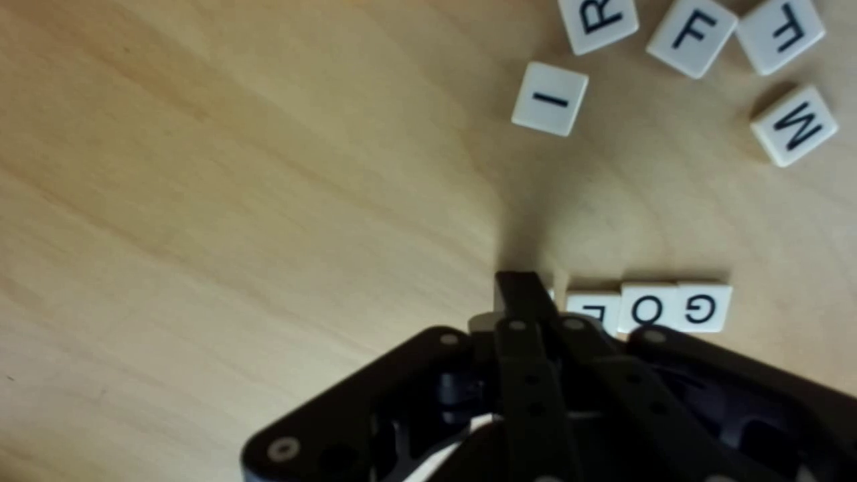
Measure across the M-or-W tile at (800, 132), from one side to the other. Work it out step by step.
Physical size ≈ 1.9 cm
Edges: (778, 101), (812, 150)
Size in the image = √((812 − 778)² + (150 − 101)²) = 60 px
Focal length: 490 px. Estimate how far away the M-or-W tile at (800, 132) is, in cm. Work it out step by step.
Distance from the camera = focal length × physical size ÷ size in the image = 490 × 1.9 ÷ 60 = 15.5 cm
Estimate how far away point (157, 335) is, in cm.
18.6
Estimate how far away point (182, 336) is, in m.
0.186
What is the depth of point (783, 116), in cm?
14.8
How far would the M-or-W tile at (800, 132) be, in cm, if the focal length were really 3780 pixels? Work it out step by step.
Distance from the camera = focal length × physical size ÷ size in the image = 3780 × 1.9 ÷ 60 = 119.7 cm
